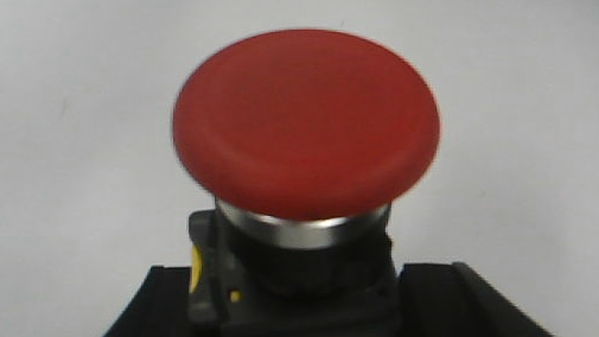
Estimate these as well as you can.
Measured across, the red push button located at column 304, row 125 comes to 3.8 centimeters.
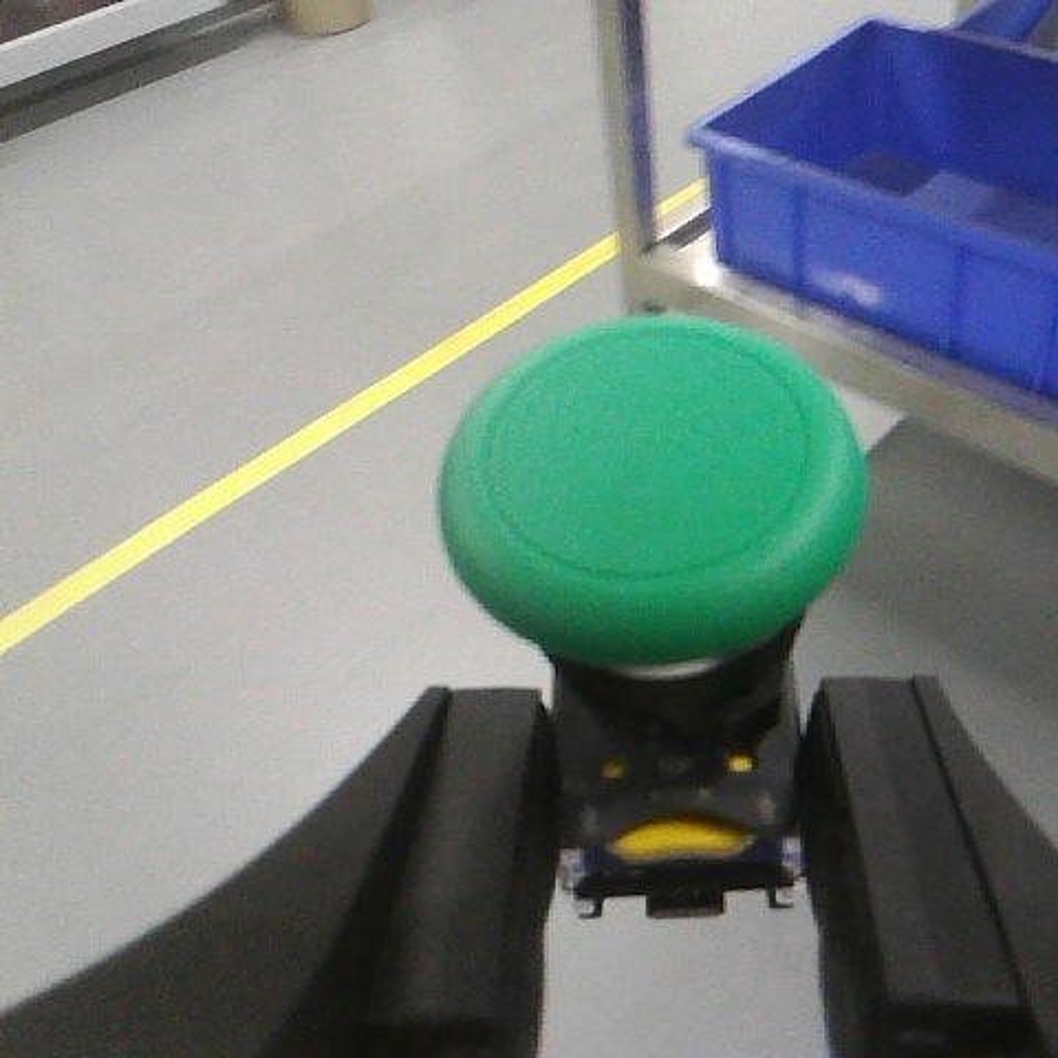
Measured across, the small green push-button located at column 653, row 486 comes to 3.9 centimeters.
